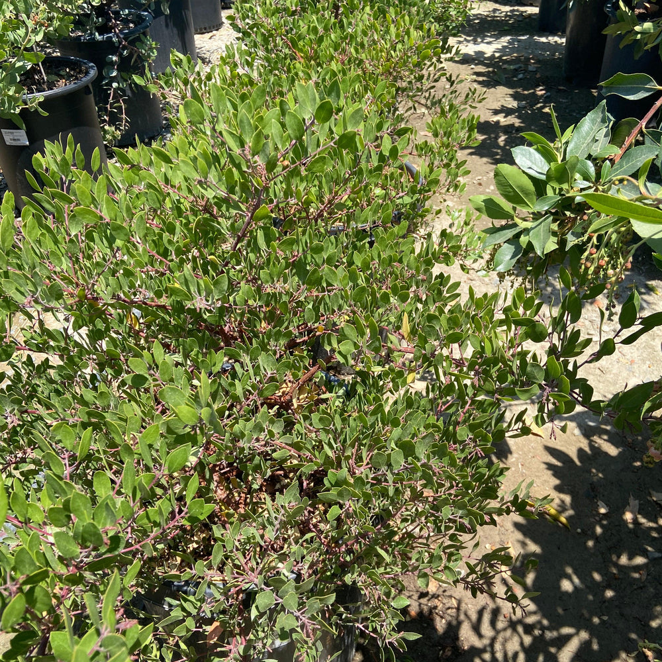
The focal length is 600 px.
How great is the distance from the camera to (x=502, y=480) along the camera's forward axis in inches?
62.1

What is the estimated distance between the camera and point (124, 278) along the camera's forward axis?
4.31 ft

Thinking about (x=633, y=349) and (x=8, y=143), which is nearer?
(x=633, y=349)

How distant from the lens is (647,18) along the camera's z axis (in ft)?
12.6

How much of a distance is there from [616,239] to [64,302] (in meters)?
1.18

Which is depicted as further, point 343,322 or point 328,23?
point 328,23

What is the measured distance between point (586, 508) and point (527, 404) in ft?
2.07

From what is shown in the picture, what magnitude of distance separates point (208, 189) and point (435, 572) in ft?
3.32

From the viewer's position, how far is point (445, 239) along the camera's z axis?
1.80 meters

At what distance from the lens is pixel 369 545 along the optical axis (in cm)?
131

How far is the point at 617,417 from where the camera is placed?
3.81ft

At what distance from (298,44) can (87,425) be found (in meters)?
2.14

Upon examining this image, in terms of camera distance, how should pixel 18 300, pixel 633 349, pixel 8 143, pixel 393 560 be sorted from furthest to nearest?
1. pixel 8 143
2. pixel 633 349
3. pixel 393 560
4. pixel 18 300

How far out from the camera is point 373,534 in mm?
1333

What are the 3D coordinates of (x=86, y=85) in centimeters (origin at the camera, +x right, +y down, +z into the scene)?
(-176, -177, 431)

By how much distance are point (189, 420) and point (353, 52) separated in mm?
2253

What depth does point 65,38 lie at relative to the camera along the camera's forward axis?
15.8ft

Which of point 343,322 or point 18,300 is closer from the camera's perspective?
point 18,300

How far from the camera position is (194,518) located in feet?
3.38

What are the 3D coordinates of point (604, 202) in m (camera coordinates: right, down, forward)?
(0.34, -0.16, 0.73)

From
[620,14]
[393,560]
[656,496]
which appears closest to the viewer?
[393,560]

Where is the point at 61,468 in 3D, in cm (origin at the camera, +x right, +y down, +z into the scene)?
(-46, 23, 102)

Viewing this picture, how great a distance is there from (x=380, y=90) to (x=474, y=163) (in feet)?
11.3
